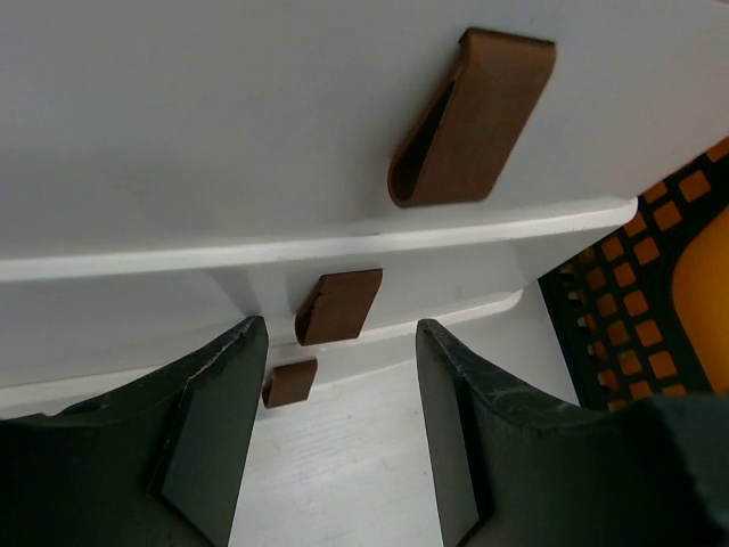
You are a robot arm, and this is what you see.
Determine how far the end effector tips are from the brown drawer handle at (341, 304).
0.9 cm
